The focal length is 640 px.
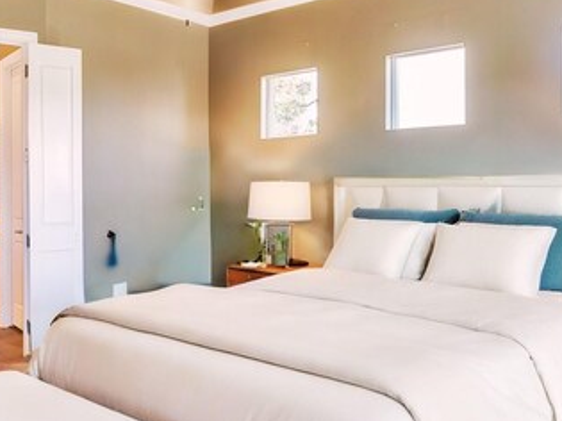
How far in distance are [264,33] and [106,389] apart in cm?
394

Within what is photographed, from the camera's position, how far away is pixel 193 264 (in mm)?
6072

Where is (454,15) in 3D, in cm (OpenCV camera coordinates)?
(121, -138, 460)

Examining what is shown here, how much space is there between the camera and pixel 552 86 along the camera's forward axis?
4230 millimetres

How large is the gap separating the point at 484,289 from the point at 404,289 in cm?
42

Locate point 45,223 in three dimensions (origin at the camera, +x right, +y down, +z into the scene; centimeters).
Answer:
(-176, 10, 463)

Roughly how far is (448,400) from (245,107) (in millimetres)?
4206

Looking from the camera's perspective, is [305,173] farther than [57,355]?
Yes

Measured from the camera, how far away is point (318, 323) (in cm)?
281

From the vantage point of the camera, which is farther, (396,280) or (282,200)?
(282,200)

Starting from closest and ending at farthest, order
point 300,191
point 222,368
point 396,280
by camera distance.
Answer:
1. point 222,368
2. point 396,280
3. point 300,191

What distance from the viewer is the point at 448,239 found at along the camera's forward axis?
12.7 ft

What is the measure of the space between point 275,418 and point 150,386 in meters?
0.61

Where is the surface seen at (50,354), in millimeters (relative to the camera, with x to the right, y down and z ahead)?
(-1095, 681, 2977)

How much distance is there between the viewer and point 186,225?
6.00 metres

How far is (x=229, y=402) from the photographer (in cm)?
216

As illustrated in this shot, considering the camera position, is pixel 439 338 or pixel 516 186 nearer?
pixel 439 338

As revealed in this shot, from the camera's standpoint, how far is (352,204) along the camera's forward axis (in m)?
5.09

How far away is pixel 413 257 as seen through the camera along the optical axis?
4.04 meters

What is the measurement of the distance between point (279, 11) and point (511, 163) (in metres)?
2.42

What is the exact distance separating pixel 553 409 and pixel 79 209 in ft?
11.7

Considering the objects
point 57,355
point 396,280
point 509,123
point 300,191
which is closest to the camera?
point 57,355

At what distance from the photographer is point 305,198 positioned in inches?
207
